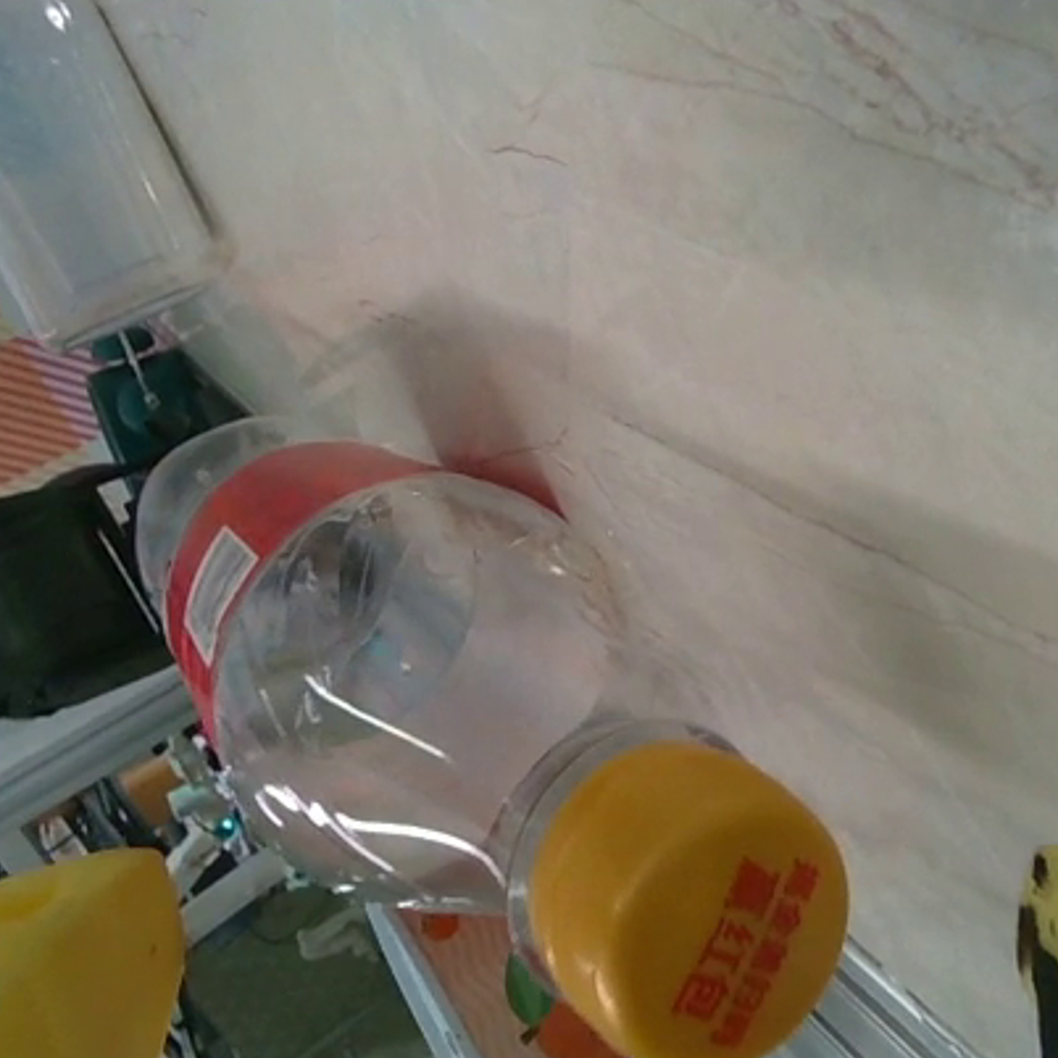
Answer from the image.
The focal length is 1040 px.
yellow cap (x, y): (680, 909)
